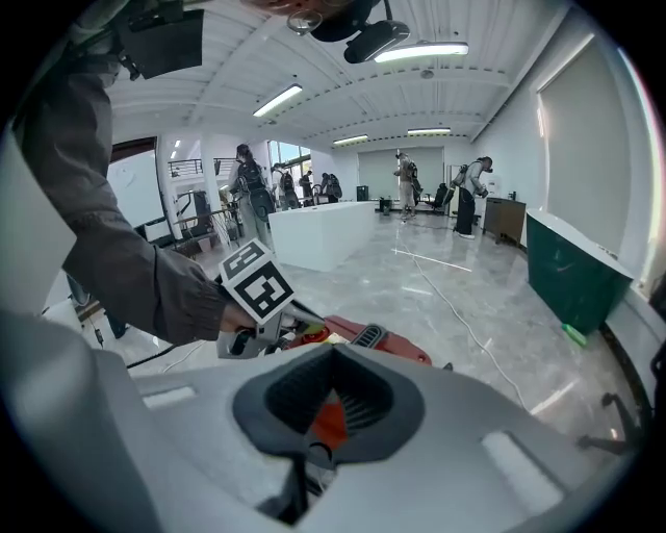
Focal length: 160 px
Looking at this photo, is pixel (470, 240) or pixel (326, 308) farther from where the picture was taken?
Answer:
pixel (470, 240)
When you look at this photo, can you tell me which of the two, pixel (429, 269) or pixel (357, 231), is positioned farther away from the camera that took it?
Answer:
pixel (357, 231)
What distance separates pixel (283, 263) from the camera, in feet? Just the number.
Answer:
5.8
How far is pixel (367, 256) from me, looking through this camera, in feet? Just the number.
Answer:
5.8
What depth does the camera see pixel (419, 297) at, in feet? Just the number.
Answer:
3.3
